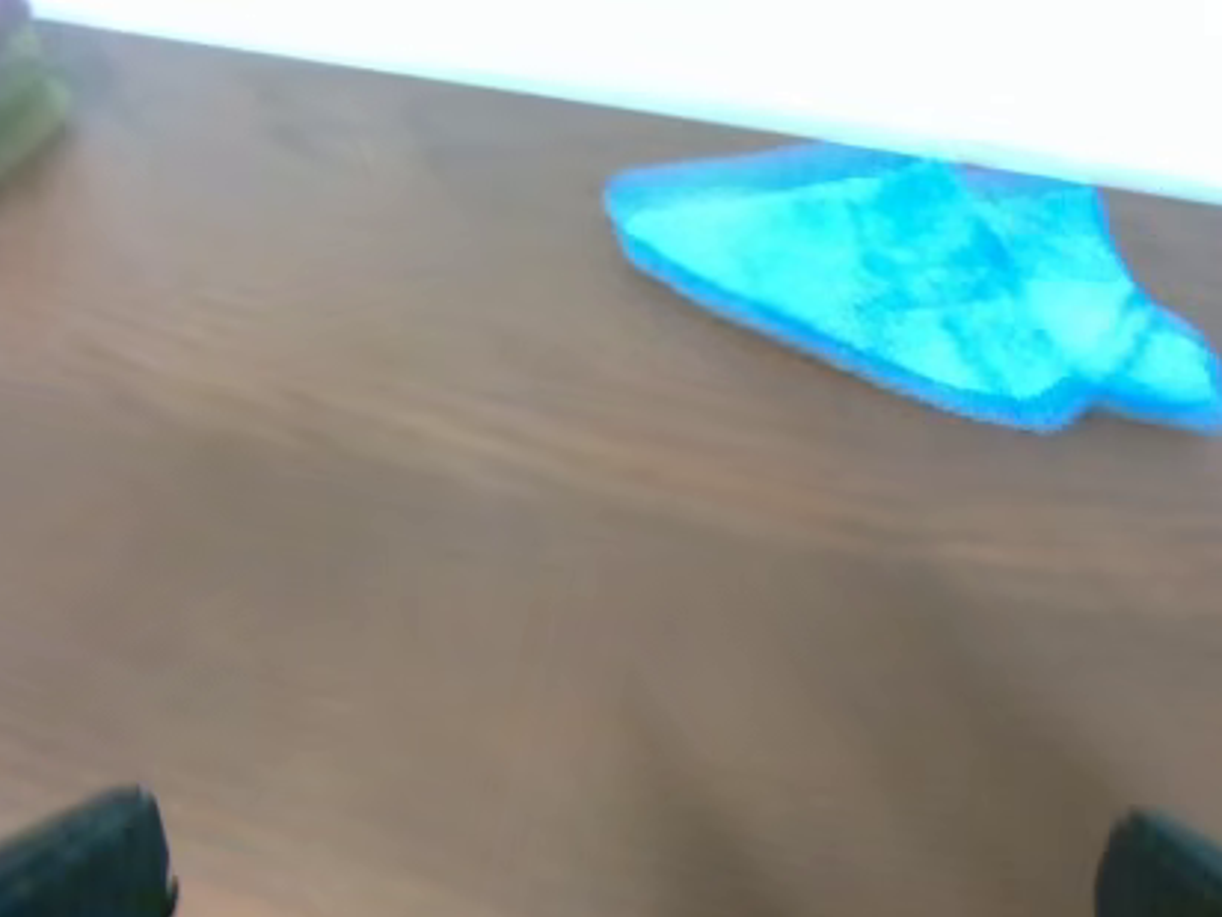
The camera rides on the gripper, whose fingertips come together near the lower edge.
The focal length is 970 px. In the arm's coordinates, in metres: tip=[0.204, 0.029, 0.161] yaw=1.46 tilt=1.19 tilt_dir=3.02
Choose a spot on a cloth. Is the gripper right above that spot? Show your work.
Cloth: at (935, 274)
Going straight down, the gripper lands: below the picture
Gap right in the picture: about 0.144 m
Gap up in the picture: about 0.347 m
Picture right, in the arm's axes = (cos(yaw), sin(yaw)) = (cos(1.46), sin(1.46)) = (0.111, 0.994)
Picture up, in the arm's axes = (-sin(yaw), cos(yaw)) = (-0.994, 0.111)
Move = gap right * picture right + gap up * picture up = 0.144 * (0.111, 0.994) + 0.347 * (-0.994, 0.111) = (-0.329, 0.182) m
Goal = tip + move = (0.204, 0.029) + (-0.329, 0.182) = (-0.125, 0.211) m
Length of the move = sqrt((-0.329)^2 + 0.182^2) = 0.376 m
Lined up (within 0.02 m)? 0.376 >= 0.02, so no
